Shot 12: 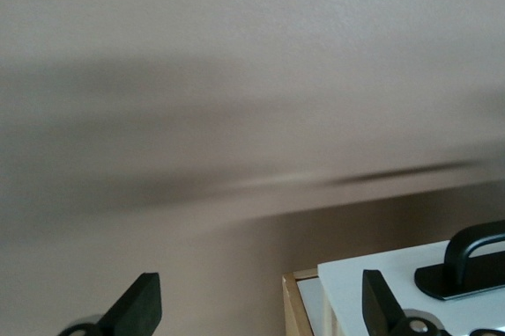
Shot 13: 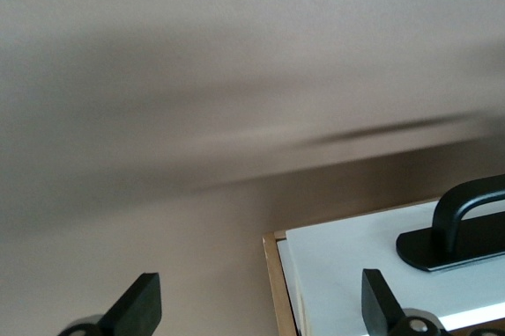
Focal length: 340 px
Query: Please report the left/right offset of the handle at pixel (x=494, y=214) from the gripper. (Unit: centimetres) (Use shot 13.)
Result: Right by 16.3 cm.
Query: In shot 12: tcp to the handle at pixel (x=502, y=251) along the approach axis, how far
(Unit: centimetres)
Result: 7.1 cm.
